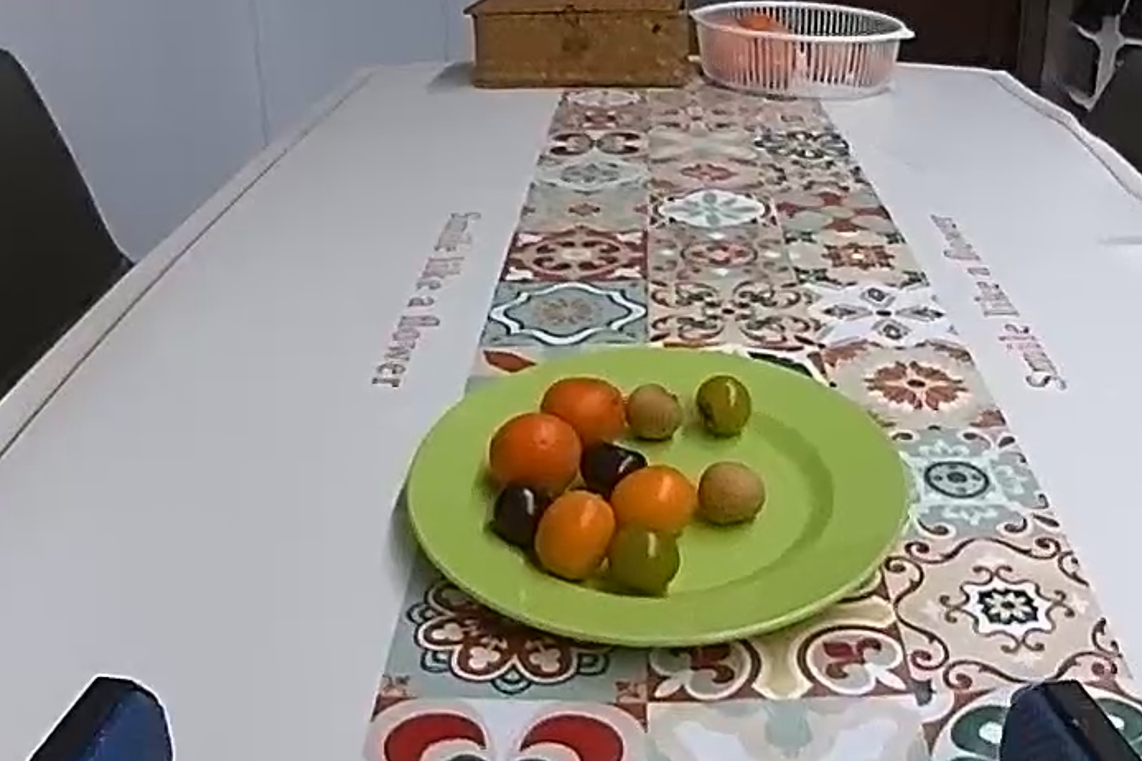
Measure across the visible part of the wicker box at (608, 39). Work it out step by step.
Physical size ≈ 25.3 cm
Opposite edges: (475, 39), (691, 39)
Apparent size = 691 - 475 = 216 px
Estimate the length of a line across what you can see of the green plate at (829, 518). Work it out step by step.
Physical size ≈ 21.6 cm
Opposite edges: (406, 497), (907, 497)
Apparent size = 907 - 406 = 501 px
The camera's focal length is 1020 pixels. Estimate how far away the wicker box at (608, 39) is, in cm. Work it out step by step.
Distance from the camera = focal length · physical size / apparent size = 1020 · 25.3 / 216 = 119.5 cm
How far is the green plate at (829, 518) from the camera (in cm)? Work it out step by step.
Distance from the camera = focal length · physical size / apparent size = 1020 · 21.6 / 501 = 44.0 cm
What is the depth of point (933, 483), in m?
0.46
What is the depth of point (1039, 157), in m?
0.91
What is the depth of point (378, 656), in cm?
37.8
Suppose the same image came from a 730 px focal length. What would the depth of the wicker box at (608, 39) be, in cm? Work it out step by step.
Distance from the camera = focal length · physical size / apparent size = 730 · 25.3 / 216 = 85.5 cm
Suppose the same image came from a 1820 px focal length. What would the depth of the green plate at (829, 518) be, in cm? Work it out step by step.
Distance from the camera = focal length · physical size / apparent size = 1820 · 21.6 / 501 = 78.5 cm
